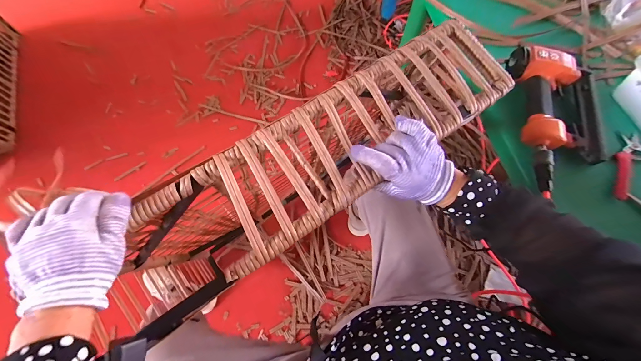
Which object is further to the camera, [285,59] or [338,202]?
[285,59]

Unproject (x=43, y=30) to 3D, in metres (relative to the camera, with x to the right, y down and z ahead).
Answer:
(-1.276, -0.692, 1.246)

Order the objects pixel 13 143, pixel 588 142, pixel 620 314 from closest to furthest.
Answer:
pixel 620 314 < pixel 588 142 < pixel 13 143

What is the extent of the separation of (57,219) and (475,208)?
0.429 meters

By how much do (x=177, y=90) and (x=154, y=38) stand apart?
345mm

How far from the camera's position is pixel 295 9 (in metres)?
1.330

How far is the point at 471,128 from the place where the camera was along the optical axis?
1.011 meters

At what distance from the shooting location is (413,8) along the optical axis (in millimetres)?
853

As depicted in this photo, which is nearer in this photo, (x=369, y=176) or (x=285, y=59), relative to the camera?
(x=369, y=176)

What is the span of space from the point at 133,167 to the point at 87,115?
1.082ft

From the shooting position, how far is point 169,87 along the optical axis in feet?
3.782

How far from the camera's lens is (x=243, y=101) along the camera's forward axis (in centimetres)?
112.4

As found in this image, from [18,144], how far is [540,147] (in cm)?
159.4

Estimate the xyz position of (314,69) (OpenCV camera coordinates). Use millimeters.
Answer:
(-25, -485, 1185)

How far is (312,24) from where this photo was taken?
1282 millimetres

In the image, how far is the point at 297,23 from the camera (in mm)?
1287

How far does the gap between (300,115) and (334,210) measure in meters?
0.124

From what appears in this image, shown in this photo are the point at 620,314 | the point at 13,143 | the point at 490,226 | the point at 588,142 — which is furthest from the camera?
the point at 13,143

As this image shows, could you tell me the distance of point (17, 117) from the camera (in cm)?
104.2

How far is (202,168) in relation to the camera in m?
0.307

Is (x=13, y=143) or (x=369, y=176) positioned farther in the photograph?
(x=13, y=143)

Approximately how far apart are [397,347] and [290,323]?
64.8 centimetres

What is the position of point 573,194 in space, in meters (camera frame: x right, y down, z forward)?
(0.442, 0.025, 0.472)
